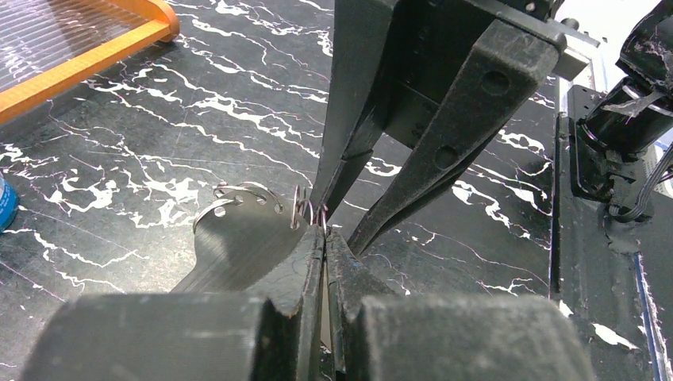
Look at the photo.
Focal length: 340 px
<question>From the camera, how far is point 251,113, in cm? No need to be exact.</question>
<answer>around 32 cm</answer>
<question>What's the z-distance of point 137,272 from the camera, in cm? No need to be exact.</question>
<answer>around 21 cm</answer>
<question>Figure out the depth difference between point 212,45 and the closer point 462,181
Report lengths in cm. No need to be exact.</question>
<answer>around 7 cm</answer>
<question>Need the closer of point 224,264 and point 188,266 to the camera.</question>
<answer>point 224,264</answer>
